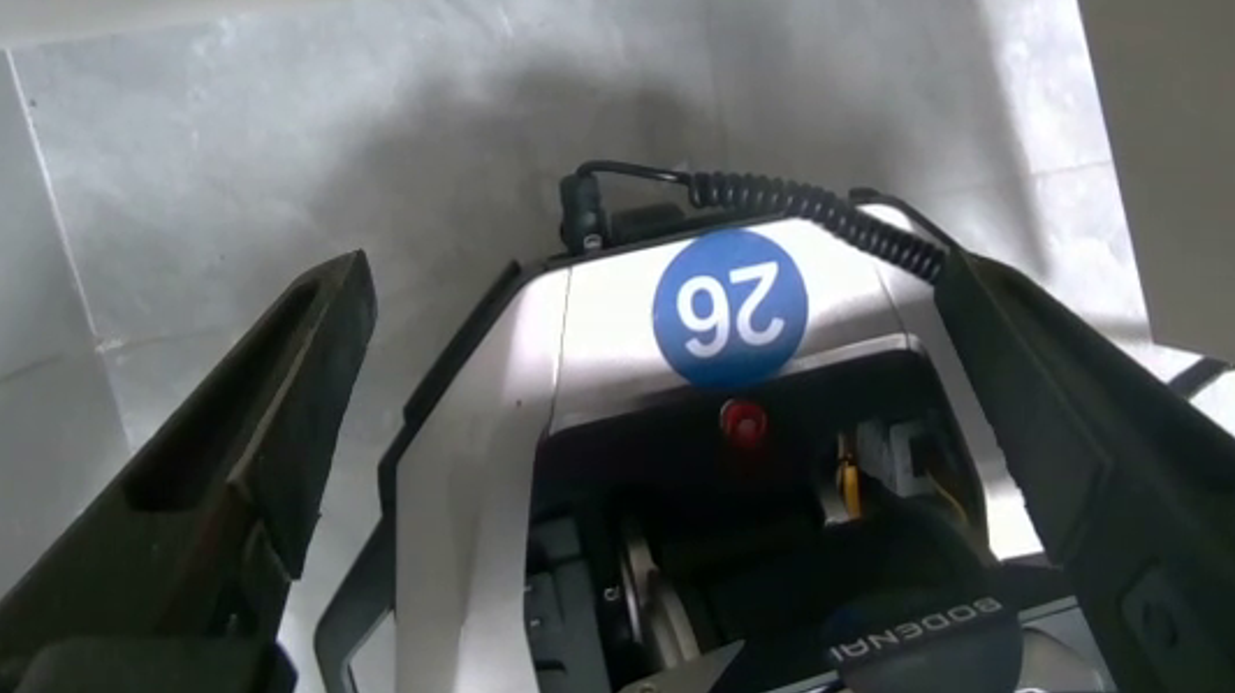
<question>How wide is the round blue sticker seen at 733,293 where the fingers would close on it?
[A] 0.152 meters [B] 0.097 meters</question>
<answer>[B] 0.097 meters</answer>
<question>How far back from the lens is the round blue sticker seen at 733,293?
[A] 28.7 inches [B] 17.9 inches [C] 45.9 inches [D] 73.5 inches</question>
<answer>[B] 17.9 inches</answer>
